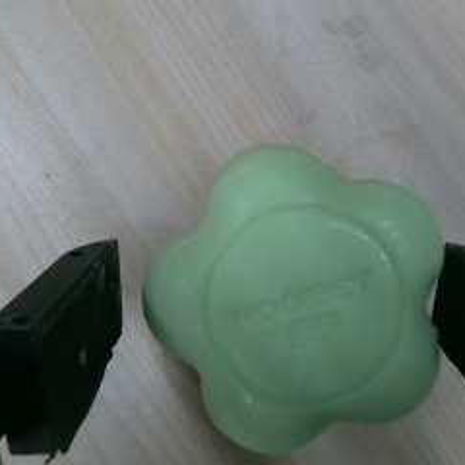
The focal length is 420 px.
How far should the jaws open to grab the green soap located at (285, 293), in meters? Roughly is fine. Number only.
0.06
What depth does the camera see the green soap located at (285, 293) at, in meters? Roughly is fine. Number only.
0.08
